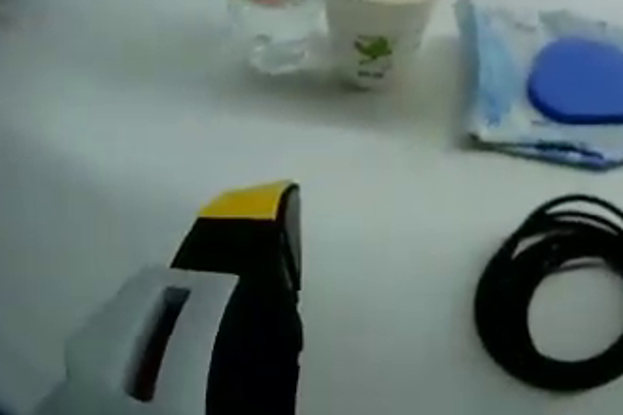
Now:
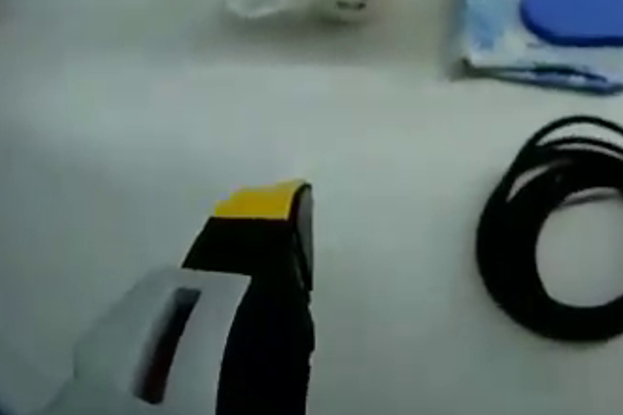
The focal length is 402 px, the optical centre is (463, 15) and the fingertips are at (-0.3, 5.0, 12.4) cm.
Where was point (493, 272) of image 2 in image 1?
[488, 329]
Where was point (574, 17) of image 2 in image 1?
[577, 95]
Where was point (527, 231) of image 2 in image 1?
[521, 293]
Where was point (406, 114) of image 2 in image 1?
[417, 181]
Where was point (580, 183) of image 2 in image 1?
[573, 252]
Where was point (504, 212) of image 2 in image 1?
[501, 275]
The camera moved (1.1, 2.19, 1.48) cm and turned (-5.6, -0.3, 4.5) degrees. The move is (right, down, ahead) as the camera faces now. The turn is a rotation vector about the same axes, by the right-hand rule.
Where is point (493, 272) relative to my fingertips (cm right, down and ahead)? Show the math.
Match in image 1: (488, 329)
Lens distortion: too large to triangulate
Depth by eye ≈ 14.6 cm
Right of the camera ≈ 1.3 cm
Down from the camera ≈ 11.0 cm
From the fingertips = (right, down, depth) − fingertips = (1.3, 11.0, 14.6) − (-0.3, 5.0, 12.4) = (1.6, 6.0, 2.2) cm
Between the fingers? no
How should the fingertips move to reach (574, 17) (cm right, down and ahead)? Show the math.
Match in image 1: (577, 95)
Lens distortion: too large to triangulate
Depth by eye ≈ 25.7 cm
Right of the camera ≈ 7.3 cm
Down from the camera ≈ 0.1 cm
From the fingertips = (right, down, depth) − fingertips = (7.3, 0.1, 25.7) − (-0.3, 5.0, 12.4) = (7.6, -4.9, 13.3) cm
Between the fingers? no
